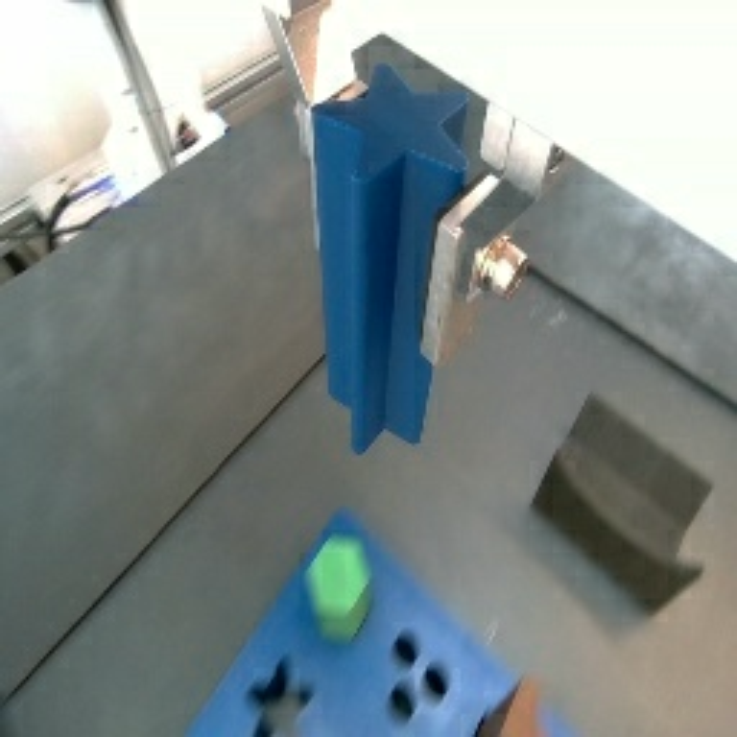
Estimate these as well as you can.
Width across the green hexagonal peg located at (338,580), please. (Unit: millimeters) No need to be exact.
41
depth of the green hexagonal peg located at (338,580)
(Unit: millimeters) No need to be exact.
309
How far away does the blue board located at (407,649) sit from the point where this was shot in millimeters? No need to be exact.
350
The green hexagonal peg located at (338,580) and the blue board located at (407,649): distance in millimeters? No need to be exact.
87
